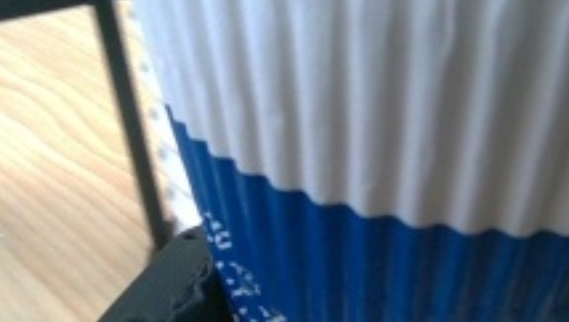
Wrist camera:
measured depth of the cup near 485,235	1.9 inches
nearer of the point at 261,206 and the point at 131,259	the point at 261,206
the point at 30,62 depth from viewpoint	17.5 inches
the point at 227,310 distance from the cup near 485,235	1.6 inches
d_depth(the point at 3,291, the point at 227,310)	6.2 inches
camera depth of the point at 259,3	1.7 inches
